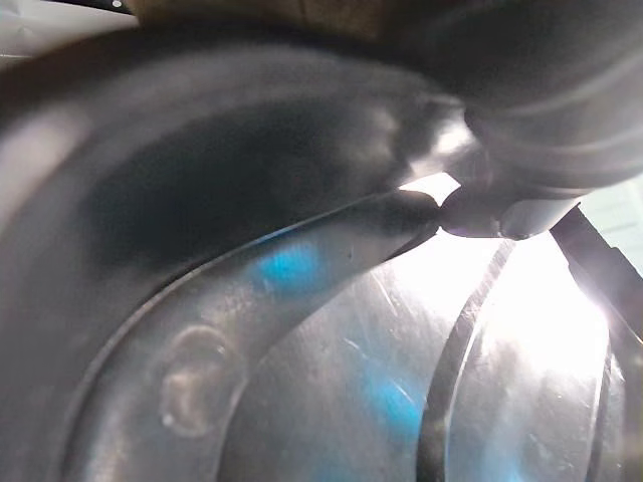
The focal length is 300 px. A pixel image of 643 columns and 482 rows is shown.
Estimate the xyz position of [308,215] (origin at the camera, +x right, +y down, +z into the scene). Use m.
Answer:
(-0.006, -0.010, 0.081)

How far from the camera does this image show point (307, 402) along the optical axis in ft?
0.304

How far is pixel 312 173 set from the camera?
7.5 cm

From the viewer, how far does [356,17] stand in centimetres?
6.4

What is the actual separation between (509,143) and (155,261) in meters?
0.078

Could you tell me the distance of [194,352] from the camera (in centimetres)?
8.1

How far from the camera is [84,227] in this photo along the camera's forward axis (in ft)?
0.190

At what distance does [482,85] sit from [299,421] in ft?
0.311

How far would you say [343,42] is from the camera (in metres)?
0.055

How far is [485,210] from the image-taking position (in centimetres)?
7.8

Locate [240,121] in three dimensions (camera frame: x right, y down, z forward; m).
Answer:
(-0.018, -0.026, 0.060)

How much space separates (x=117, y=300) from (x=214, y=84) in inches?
2.00

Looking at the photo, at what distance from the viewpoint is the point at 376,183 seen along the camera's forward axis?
0.274 ft

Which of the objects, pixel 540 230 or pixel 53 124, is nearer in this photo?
pixel 53 124

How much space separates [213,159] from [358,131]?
32 millimetres

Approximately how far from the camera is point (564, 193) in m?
0.062

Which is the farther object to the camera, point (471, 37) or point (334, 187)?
point (334, 187)

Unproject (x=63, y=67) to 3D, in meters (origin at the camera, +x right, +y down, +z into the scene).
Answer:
(-0.043, -0.030, 0.048)

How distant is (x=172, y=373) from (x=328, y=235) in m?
0.055

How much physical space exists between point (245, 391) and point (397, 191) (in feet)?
0.247
